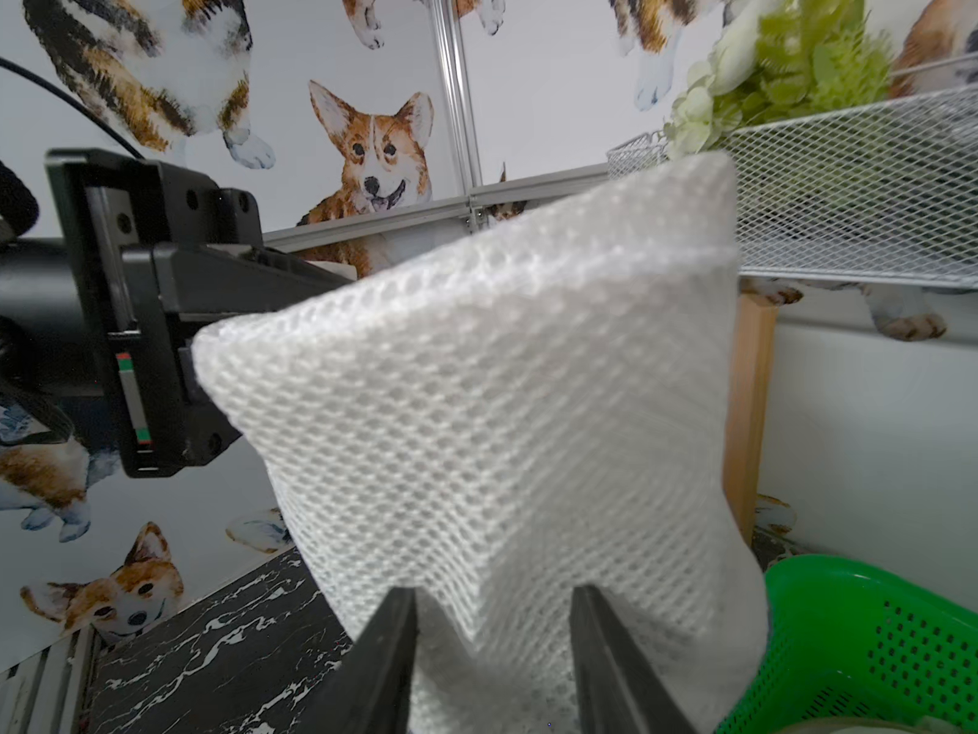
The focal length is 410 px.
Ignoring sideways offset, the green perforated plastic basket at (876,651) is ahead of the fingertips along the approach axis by 15.4cm.
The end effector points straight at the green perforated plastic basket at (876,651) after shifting 32.4cm to the right and 26.6cm down.
